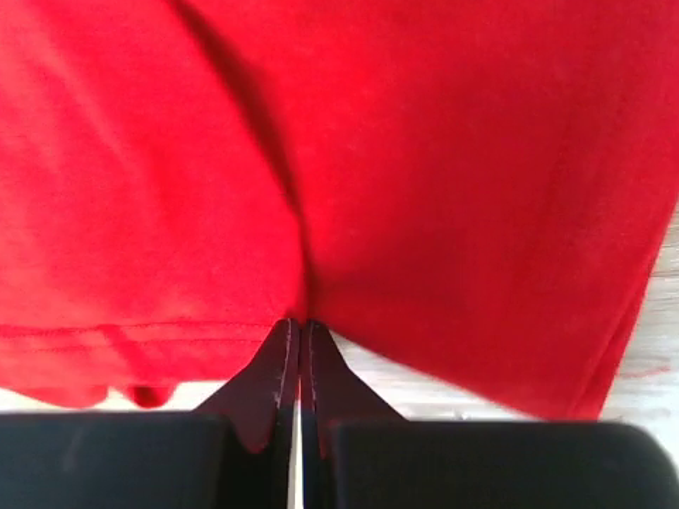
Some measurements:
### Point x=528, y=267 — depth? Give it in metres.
about 0.11 metres

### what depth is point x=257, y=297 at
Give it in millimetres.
about 143 millimetres

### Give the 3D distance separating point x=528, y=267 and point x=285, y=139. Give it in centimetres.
about 6 centimetres

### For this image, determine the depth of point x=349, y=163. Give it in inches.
about 5 inches

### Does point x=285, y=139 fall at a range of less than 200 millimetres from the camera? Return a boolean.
true

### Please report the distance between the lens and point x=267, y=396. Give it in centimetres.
about 9 centimetres

